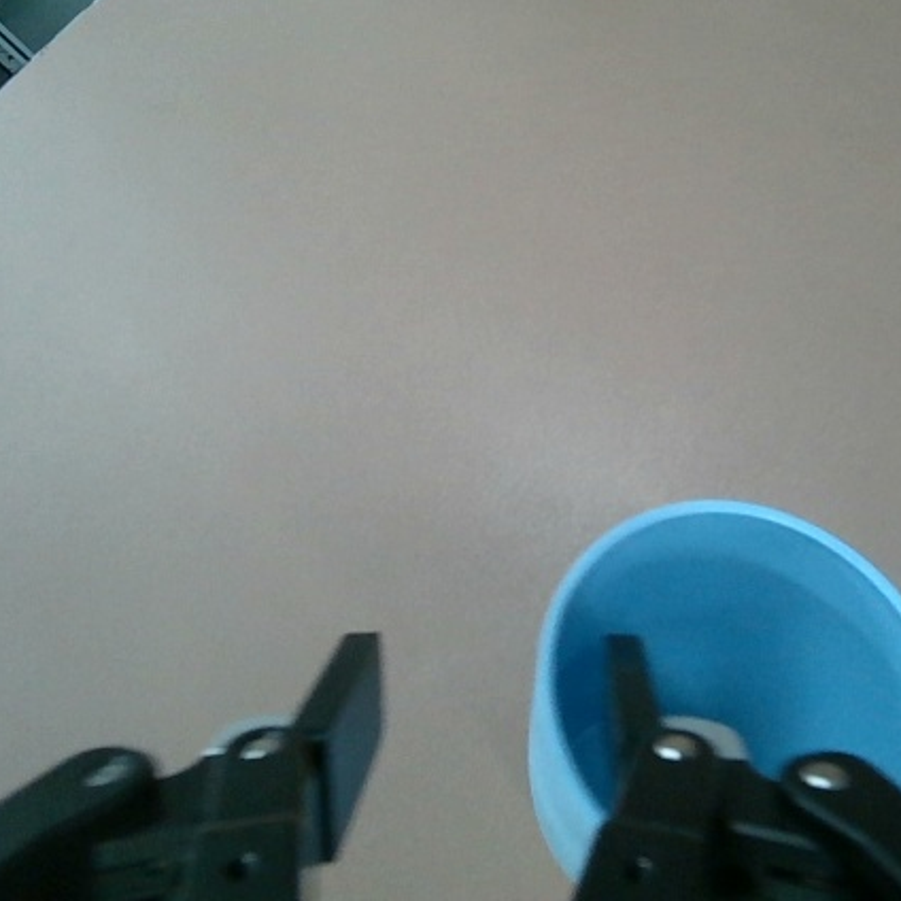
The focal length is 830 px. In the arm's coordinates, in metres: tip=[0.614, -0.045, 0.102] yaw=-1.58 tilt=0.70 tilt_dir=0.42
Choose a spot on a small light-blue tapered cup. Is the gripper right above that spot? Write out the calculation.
Small light-blue tapered cup: pixel (746, 678)
Going straight down, the gripper lands at: (552, 739)
Offset right in the picture ≈ 0.046 m
Offset up in the picture ≈ 0.011 m
Picture right, in the arm's axes = (cos(yaw), sin(yaw)) = (cos(-1.58), sin(-1.58)) = (-0.009, -1.000)
Picture up, in the arm's axes = (-sin(yaw), cos(yaw)) = (1.000, -0.009)
Move = offset right × picture right + offset up × picture up = 0.046 × (-0.009, -1.000) + 0.011 × (1.000, -0.009) = (0.011, -0.046) m
New position = tip + move = (0.614, -0.045) + (0.011, -0.046) = (0.625, -0.091) m
Distance to move = √(0.011² + (-0.046)²) = 0.047 m
Lined up (within 0.02 m)? 0.047 ≥ 0.02, so no
